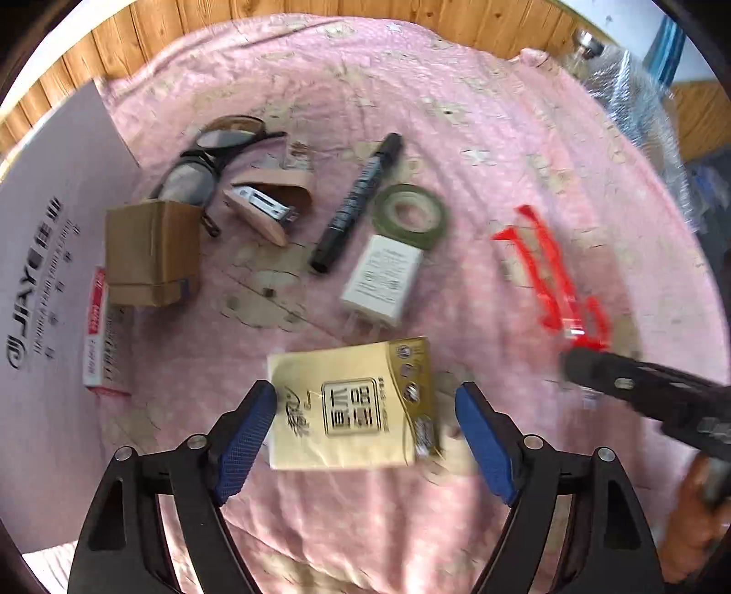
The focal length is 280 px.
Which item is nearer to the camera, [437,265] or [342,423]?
[342,423]

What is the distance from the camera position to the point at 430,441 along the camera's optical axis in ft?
0.363

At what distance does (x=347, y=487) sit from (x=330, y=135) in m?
0.260

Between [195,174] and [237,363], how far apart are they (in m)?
0.147

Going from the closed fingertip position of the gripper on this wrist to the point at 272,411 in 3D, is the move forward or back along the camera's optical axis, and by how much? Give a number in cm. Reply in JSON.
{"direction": "back", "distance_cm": 2.1}

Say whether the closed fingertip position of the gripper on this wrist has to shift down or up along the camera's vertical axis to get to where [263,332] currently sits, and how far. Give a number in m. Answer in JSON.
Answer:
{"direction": "up", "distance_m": 0.022}

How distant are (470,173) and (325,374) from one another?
0.197 metres

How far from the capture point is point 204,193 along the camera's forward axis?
16.9 centimetres

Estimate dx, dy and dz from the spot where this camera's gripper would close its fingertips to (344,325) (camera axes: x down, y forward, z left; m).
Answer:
(-0.026, 0.025, 0.011)

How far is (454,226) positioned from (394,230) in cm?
4.5

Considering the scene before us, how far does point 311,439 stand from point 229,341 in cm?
7.6

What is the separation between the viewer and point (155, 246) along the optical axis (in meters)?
0.106

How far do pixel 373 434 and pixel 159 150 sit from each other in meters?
0.328

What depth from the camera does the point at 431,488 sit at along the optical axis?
0.126m

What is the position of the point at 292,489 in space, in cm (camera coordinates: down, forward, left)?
(9.4, 12.2, 3.8)

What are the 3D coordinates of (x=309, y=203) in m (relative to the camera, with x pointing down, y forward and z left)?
(-0.069, 0.171, 0.036)

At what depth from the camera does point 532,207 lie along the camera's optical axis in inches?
7.79

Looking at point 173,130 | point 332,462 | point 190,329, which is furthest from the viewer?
point 173,130

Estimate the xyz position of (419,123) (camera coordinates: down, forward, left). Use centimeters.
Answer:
(-18.2, 22.7, -5.3)

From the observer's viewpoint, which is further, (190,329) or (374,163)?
(374,163)

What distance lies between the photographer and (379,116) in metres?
0.226

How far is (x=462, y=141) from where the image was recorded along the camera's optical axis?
221 millimetres

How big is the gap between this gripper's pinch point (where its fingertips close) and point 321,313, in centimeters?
4.9

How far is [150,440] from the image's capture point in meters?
0.120

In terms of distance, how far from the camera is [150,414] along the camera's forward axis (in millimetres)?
125

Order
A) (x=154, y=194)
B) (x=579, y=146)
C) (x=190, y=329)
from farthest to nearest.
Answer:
(x=579, y=146)
(x=154, y=194)
(x=190, y=329)

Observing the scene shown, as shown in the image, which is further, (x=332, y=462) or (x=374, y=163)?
(x=374, y=163)
